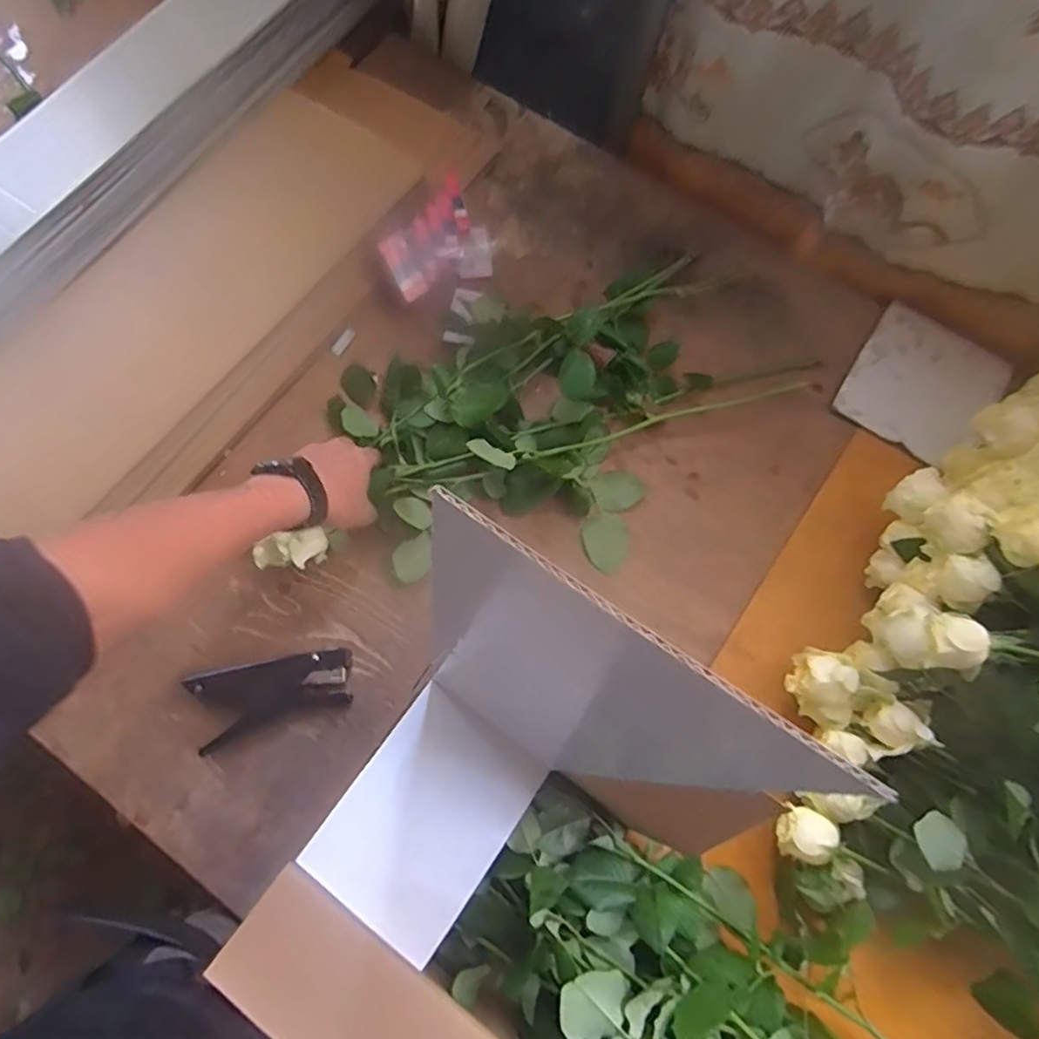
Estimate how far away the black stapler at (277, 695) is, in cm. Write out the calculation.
Edges: (188, 693), (351, 651)
Actual span ≈ 15.6 cm
Apparent span = √((351 − 188)² + (693 − 651)²) = 168 px
Focal length ≈ 640 px
Depth = focal length × actual span / apparent span = 640 × 15.6 / 168 = 59.4 cm
